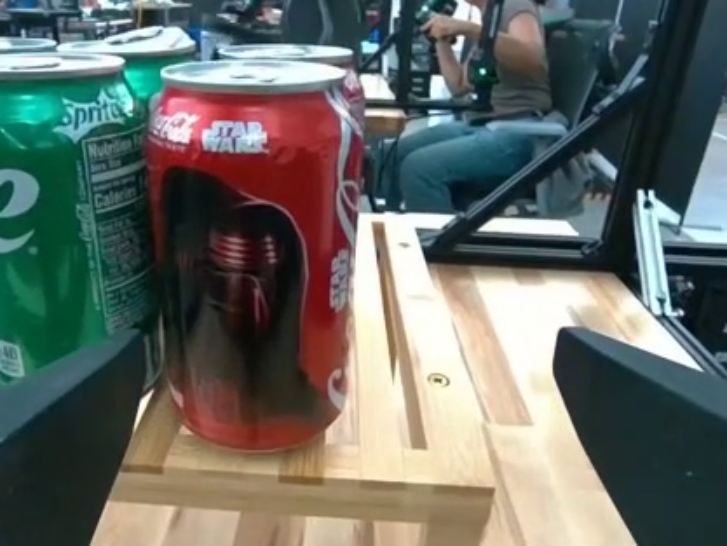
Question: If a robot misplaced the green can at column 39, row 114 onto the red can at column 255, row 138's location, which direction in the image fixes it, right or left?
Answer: left

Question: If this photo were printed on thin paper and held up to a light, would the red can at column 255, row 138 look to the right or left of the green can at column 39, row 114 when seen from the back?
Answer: left

